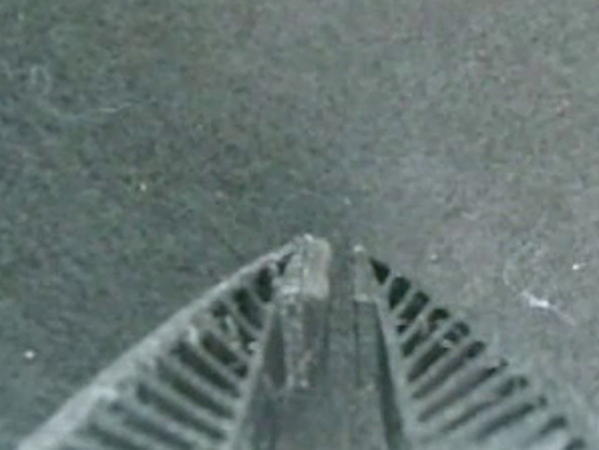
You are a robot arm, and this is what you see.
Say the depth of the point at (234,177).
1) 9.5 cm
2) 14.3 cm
2) 14.3 cm
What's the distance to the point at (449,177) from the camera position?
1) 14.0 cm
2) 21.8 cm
1) 14.0 cm
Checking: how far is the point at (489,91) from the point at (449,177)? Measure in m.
0.015 m
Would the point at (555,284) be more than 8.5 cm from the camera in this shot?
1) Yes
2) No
1) Yes
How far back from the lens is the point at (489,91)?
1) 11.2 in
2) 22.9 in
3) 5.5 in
3) 5.5 in
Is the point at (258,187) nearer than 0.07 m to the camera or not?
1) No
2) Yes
1) No
